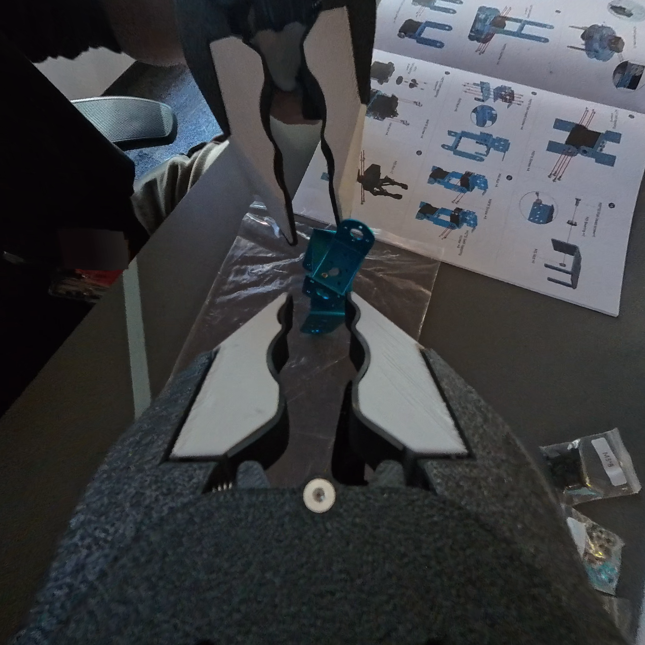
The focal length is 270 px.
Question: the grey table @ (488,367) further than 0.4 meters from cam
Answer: No.

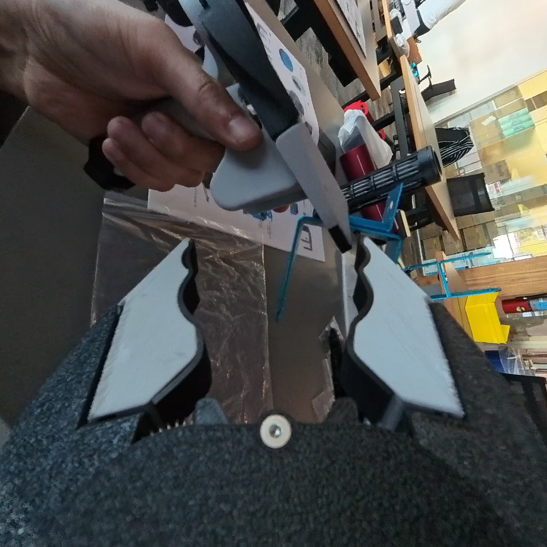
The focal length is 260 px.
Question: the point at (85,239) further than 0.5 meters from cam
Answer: No.

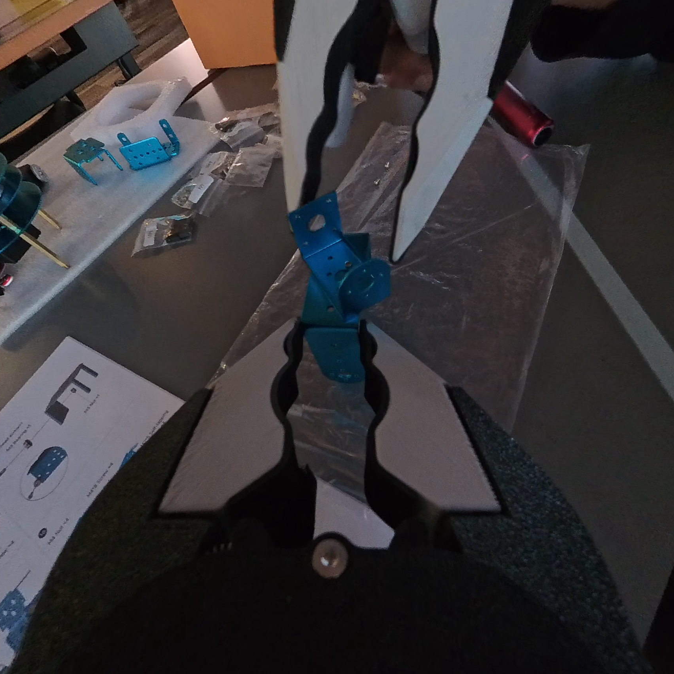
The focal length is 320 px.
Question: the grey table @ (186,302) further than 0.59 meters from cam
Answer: No.

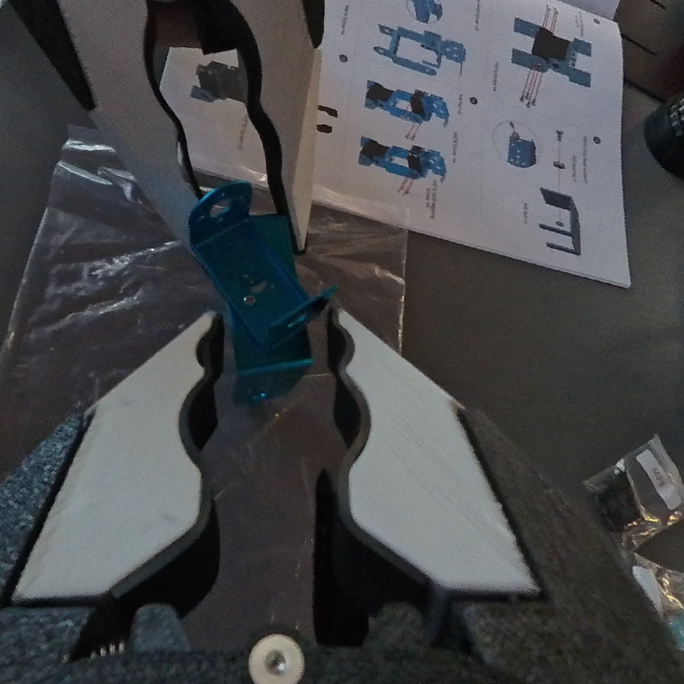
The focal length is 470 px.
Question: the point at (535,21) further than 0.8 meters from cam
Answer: No.

